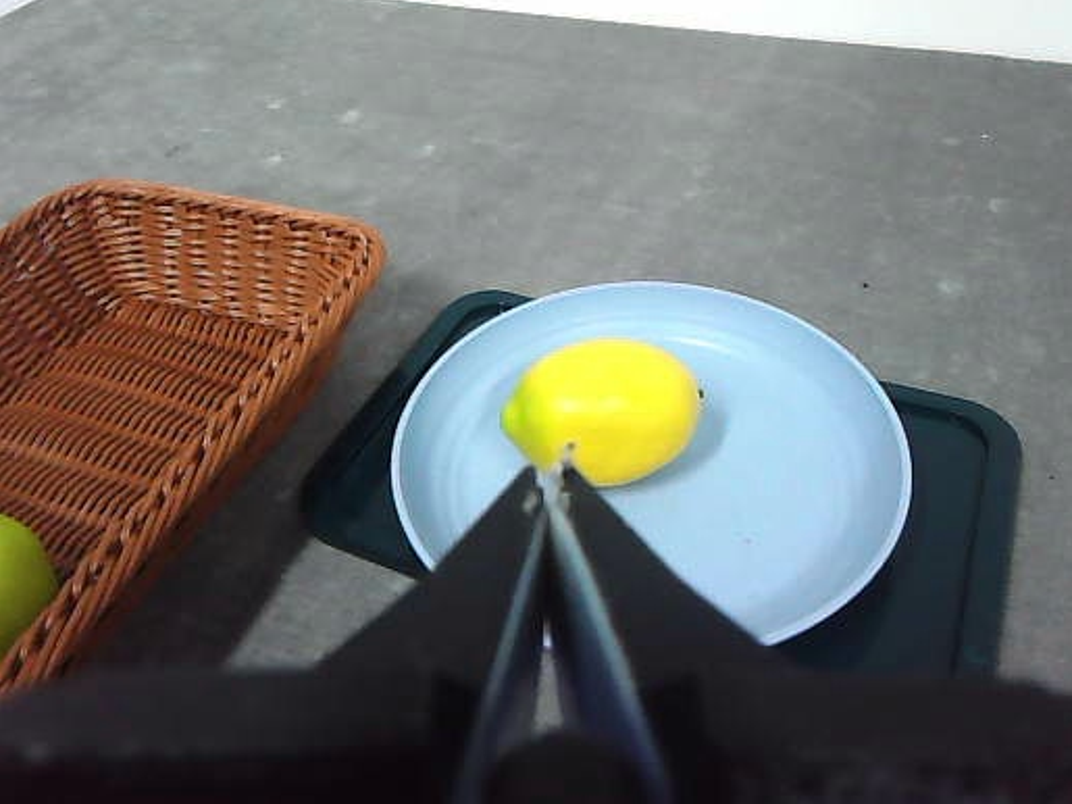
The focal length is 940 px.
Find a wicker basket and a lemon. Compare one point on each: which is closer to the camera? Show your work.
Wicker basket: pixel (94, 336), depth ≈ 47.7 cm
Lemon: pixel (606, 411), depth ≈ 34.4 cm
Compare the depths: 34.4 < 47.7
Closer to the camera: lemon
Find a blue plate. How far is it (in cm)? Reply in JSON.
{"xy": [804, 478], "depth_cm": 36.8}
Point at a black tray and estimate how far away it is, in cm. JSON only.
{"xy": [958, 540], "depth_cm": 34.9}
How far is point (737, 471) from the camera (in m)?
0.376
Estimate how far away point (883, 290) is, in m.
0.470
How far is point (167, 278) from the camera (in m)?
0.484
